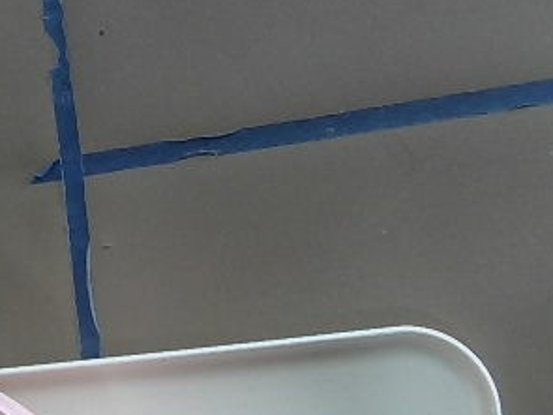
So is the surface at (321, 308) further from the camera than 20 cm, would you say? (yes/no)
=> Yes
What's the range from the camera to the surface at (83, 122)? Give it in cm. Round it. Number only.
=> 39
Give me the range from the camera to the surface at (465, 47). Give it in cm. Round it. Number only.
=> 38
